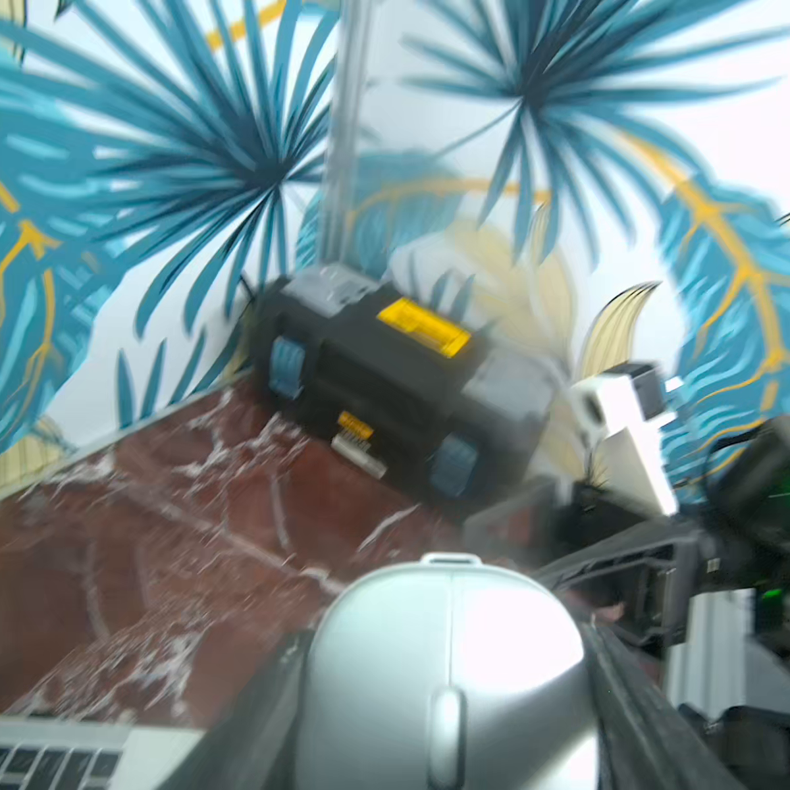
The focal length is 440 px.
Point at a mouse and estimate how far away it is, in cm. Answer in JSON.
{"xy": [446, 698], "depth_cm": 8.1}
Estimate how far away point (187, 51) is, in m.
0.464
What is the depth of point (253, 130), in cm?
56.9
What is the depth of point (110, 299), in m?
0.512
